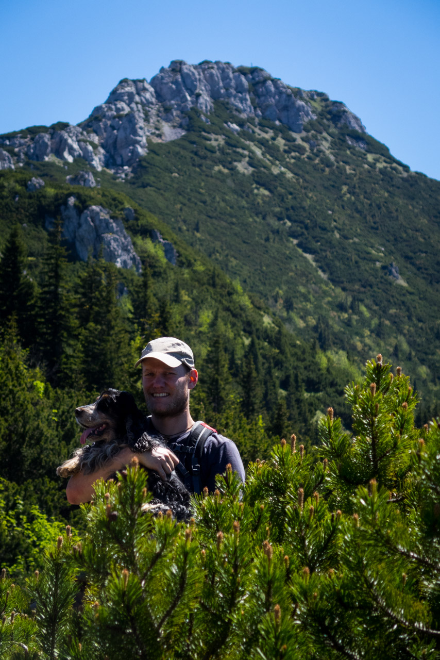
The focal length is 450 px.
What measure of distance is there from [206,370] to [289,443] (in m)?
49.2

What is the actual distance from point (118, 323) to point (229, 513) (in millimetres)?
38563

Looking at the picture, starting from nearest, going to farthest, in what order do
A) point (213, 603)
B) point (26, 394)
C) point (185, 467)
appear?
point (213, 603) → point (185, 467) → point (26, 394)

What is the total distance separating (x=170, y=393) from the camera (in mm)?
3434

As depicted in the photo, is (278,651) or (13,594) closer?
(278,651)

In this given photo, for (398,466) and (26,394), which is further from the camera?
(26,394)

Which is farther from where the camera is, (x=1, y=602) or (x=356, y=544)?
(x=1, y=602)

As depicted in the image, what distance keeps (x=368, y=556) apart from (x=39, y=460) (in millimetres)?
17674

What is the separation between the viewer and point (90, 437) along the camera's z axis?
3.16 meters

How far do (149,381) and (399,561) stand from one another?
2381mm

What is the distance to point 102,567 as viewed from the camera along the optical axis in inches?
61.0

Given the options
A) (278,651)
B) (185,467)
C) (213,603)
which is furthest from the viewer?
(185,467)

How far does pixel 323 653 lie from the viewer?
1401 millimetres

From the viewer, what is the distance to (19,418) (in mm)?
17078

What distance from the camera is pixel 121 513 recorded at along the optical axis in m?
1.42

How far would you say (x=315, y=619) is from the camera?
1.40 metres

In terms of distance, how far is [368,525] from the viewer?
137 cm

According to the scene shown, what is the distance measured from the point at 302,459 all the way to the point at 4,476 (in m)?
16.9

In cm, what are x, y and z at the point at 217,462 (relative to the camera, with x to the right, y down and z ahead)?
(-2, 89, 307)

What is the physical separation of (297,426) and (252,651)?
7165 centimetres

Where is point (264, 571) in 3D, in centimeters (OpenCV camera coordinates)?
(13, 71, 134)

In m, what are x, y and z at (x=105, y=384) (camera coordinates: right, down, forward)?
(-8.48, 4.02, 33.53)

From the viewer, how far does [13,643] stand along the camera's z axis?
1997mm
